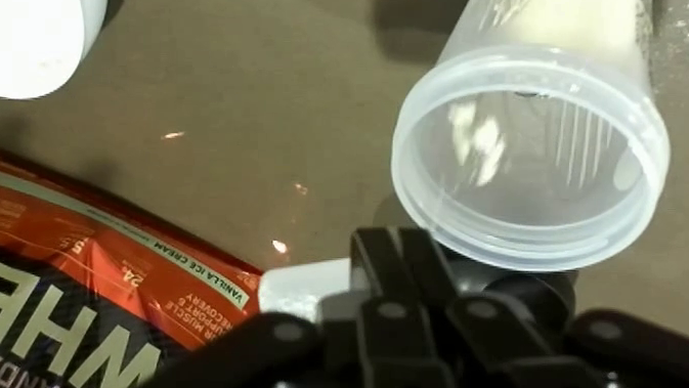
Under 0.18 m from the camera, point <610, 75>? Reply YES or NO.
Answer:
NO.
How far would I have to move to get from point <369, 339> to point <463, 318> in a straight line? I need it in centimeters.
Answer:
1.8 cm.
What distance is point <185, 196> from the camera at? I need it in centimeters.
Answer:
55.5 cm.
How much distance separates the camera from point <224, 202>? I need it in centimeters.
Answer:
54.6 cm.
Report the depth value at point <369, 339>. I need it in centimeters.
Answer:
12.0 cm.
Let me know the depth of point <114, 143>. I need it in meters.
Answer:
0.538 m.
